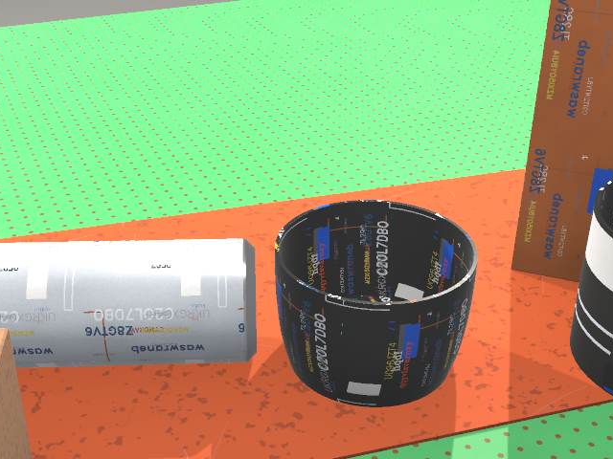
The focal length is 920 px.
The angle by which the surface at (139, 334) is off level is 85°.
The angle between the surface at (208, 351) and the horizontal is 72°.
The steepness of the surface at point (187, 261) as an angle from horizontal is 18°.
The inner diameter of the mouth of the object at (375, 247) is 80mm.
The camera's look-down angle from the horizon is 30°.
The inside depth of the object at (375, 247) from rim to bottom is 49mm.
